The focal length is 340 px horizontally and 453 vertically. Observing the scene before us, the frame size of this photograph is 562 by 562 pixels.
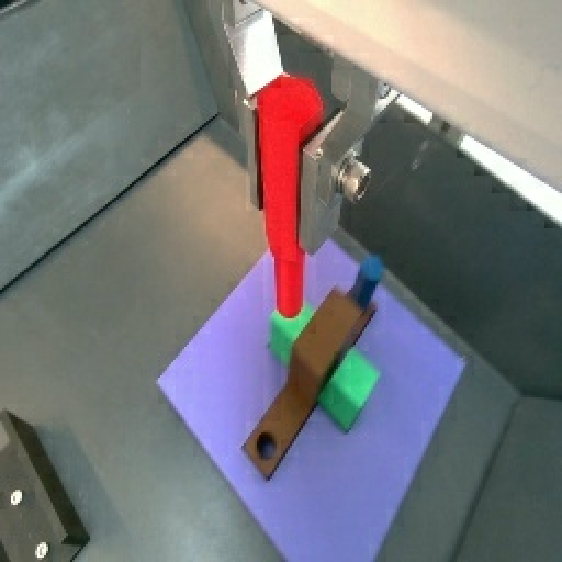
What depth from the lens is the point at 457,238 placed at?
0.38 metres

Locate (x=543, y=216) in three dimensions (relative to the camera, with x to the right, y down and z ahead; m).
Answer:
(0.248, -0.045, 0.313)

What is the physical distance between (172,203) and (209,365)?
233 millimetres

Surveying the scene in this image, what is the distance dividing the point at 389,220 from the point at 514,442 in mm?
234

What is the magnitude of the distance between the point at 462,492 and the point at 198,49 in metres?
0.58

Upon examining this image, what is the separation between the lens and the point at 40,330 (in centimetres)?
42.2

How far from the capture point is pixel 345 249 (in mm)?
489

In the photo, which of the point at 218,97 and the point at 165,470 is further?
the point at 218,97

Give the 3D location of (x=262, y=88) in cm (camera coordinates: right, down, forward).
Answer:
(-0.5, -5.6, 13.3)

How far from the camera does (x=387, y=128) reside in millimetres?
381

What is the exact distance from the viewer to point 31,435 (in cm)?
35.8

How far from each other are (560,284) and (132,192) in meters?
0.54

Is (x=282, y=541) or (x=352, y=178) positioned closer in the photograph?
(x=352, y=178)

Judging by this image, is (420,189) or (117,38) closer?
(420,189)

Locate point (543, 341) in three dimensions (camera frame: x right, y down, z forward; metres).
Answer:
(0.287, 0.049, 0.362)

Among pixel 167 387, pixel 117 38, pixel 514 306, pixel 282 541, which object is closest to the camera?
pixel 282 541

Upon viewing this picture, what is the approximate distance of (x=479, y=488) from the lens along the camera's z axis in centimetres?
36.8

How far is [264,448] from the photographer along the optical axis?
333mm

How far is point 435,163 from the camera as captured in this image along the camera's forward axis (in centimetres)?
36.0

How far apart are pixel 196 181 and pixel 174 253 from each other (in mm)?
105

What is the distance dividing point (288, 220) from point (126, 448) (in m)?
0.32

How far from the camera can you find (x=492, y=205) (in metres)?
0.34

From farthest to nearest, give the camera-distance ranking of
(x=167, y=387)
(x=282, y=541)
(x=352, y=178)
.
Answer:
(x=167, y=387) > (x=282, y=541) > (x=352, y=178)
